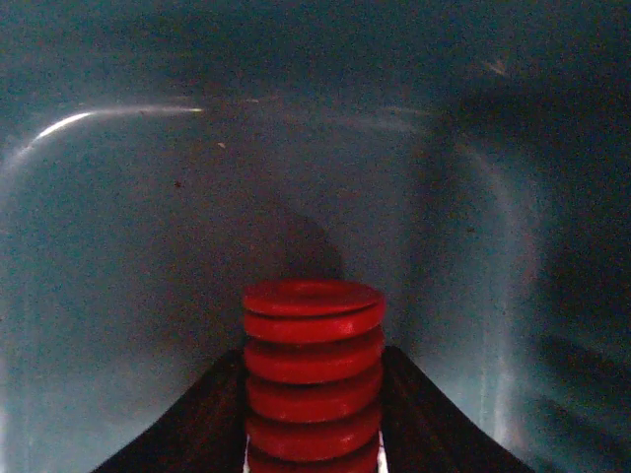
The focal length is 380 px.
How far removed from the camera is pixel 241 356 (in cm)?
8.7

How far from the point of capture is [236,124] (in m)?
0.091

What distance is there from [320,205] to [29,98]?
67mm

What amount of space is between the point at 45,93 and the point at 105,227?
1.22 inches

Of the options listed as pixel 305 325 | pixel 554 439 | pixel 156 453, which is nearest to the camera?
pixel 156 453

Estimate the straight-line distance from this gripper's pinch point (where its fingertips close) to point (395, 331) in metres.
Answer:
0.022

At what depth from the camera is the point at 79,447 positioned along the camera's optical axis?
0.314 ft

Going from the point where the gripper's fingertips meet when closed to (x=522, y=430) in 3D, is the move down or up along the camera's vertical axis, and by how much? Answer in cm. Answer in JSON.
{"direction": "down", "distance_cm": 1.9}

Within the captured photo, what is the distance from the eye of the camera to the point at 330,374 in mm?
72

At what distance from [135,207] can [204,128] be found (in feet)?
0.083

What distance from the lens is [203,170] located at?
92 mm

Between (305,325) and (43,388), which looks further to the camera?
(43,388)

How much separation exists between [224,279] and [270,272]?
0.038ft

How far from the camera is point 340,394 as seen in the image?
0.240 ft

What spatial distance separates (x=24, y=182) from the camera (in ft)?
0.288

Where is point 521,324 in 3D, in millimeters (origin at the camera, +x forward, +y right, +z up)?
(99, 55, -24)

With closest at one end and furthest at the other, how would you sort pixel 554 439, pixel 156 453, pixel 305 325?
pixel 156 453 → pixel 305 325 → pixel 554 439

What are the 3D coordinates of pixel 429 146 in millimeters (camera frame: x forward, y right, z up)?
(94, 29, 22)

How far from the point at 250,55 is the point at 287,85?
10mm

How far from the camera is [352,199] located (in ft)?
0.311

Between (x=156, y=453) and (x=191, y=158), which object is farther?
(x=191, y=158)

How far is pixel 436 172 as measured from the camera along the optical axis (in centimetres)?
9.5

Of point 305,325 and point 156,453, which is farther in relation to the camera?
point 305,325

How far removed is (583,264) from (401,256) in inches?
1.59

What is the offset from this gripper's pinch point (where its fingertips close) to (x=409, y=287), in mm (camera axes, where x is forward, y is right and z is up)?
(2, 24, 20)

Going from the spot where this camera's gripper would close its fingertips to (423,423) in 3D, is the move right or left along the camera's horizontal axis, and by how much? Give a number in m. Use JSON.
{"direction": "right", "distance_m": 0.017}

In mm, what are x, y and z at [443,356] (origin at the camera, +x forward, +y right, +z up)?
(99, 34, -32)
